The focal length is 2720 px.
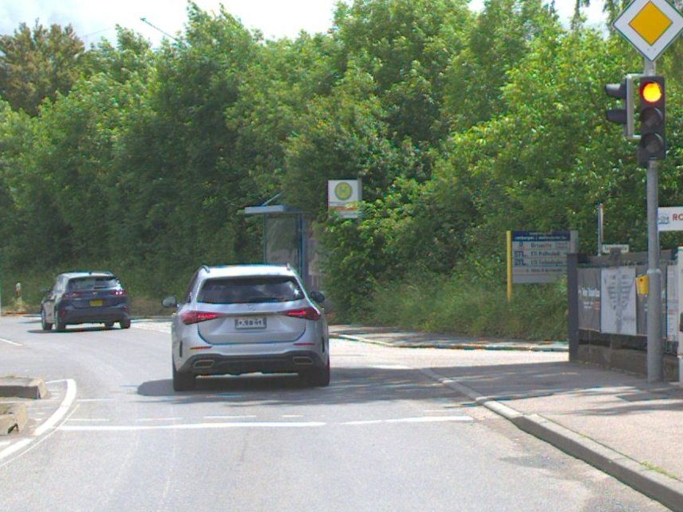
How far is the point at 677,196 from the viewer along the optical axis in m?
54.9

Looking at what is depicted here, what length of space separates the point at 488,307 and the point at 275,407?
2863 cm

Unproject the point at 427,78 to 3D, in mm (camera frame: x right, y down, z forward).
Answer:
(2143, -4391, 67746)

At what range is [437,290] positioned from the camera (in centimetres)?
6207

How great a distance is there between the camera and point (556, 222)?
56393 mm

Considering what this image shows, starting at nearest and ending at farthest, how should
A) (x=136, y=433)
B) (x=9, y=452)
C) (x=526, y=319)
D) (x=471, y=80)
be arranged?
(x=9, y=452)
(x=136, y=433)
(x=526, y=319)
(x=471, y=80)

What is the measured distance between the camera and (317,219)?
7218 cm

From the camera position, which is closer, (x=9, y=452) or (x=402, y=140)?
(x=9, y=452)

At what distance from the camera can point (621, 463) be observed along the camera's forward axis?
1880 centimetres

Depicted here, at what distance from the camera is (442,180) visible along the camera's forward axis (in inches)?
2604

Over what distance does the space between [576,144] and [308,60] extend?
71.2ft

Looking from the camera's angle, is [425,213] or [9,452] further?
[425,213]

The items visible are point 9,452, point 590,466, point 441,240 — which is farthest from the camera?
point 441,240

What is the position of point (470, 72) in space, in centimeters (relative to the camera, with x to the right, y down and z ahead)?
(316, -447, 6667)

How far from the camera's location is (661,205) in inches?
2168

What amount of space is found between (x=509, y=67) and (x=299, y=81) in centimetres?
1415

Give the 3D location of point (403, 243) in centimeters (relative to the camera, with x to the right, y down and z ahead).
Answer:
(145, -30, 6447)

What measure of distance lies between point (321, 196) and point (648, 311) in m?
34.5

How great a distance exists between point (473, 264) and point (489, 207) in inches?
77.1

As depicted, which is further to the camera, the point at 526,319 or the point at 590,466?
the point at 526,319

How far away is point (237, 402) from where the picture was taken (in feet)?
95.3

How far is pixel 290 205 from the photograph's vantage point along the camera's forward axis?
7170 cm

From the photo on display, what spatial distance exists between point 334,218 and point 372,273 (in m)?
2.39
